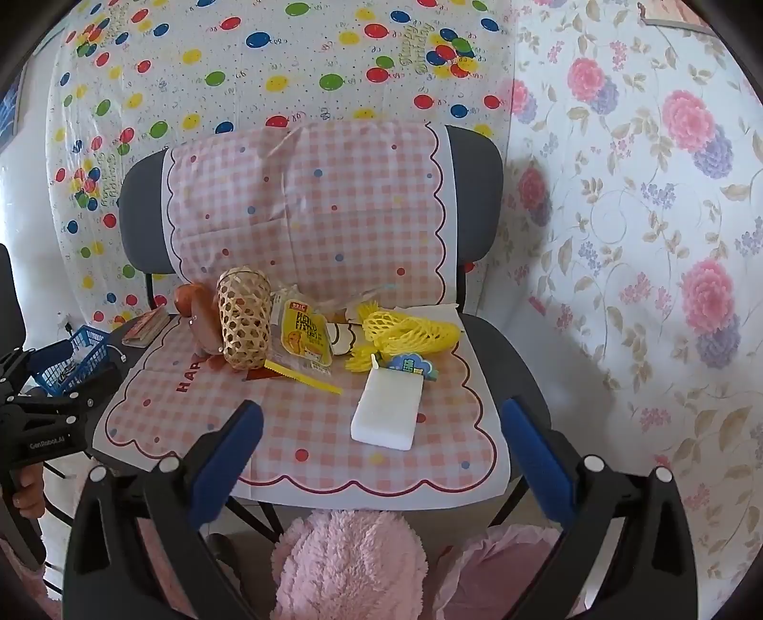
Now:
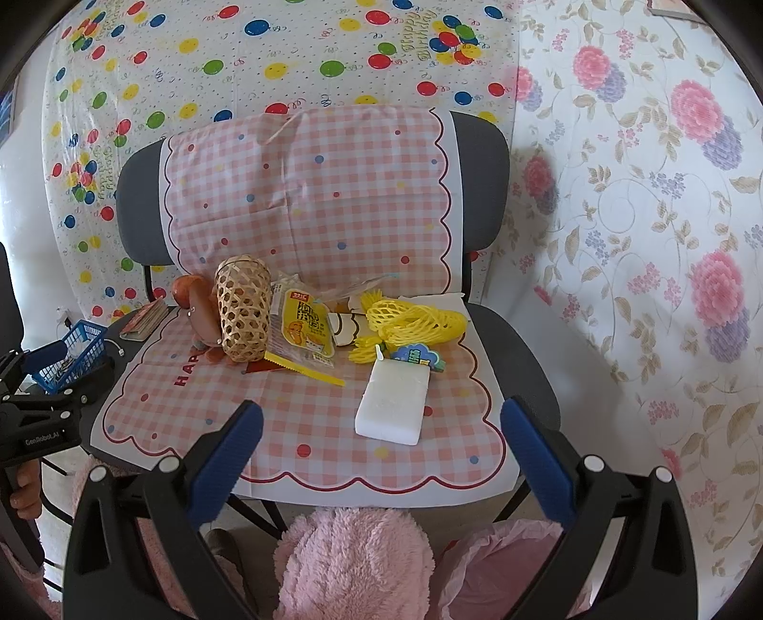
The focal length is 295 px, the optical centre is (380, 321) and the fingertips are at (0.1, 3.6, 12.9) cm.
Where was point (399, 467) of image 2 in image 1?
[393, 471]
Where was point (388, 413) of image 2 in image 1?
[383, 420]
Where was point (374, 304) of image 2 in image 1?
[370, 315]
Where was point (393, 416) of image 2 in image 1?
[388, 423]
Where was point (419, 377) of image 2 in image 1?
[413, 385]
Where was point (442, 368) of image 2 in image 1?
[436, 377]
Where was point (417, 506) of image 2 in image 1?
[410, 509]
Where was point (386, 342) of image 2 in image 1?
[381, 352]
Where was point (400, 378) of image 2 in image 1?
[394, 386]
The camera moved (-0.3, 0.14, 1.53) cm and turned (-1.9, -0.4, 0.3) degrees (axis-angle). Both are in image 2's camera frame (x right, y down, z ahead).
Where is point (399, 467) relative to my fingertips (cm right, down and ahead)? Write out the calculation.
Same point in image 1: (393, 471)
Lens distortion: small
Corrected for the turn = (393, 471) rotated by (1.9, 0.4, -0.3) degrees = (396, 459)
Disparity in y = 459 - 467 = -8 px, too small to triangulate
Depth ≈ 28.0 cm
Right of the camera ≈ 2.0 cm
Down from the camera ≈ 15.1 cm
From the fingertips = (right, down, depth) - fingertips = (2.0, 15.1, 28.0) - (0.1, 3.6, 12.9) = (1.9, 11.5, 15.1) cm
If I closed now, would that point be between the fingertips? no
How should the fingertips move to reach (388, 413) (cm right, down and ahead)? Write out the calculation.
Same point in image 1: (383, 420)
Lens distortion: small
Corrected for the turn = (383, 420) rotated by (1.9, 0.4, -0.3) degrees = (386, 409)
Disparity in y = 409 - 413 = -4 px, too small to triangulate
Depth ≈ 30.1 cm
Right of the camera ≈ 0.8 cm
Down from the camera ≈ 9.7 cm
From the fingertips = (right, down, depth) - fingertips = (0.8, 9.7, 30.1) - (0.1, 3.6, 12.9) = (0.7, 6.1, 17.2) cm
If I closed now, would that point be between the fingertips? no
